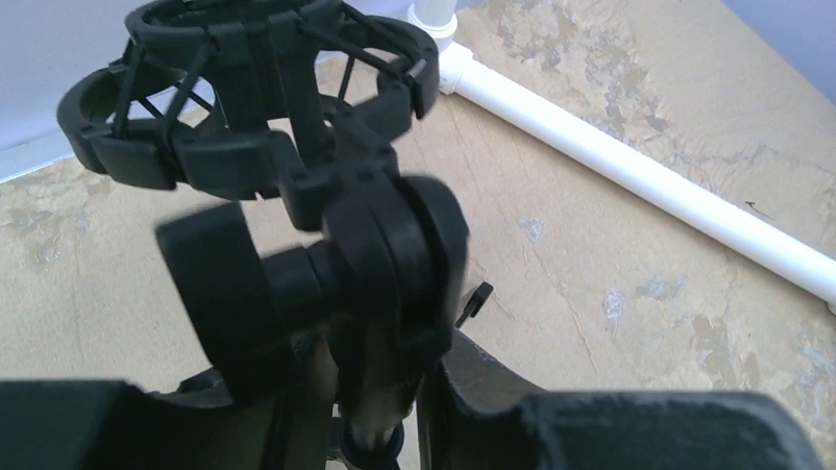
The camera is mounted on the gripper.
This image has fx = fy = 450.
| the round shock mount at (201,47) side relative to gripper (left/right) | left |
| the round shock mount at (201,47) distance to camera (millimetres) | 111 |
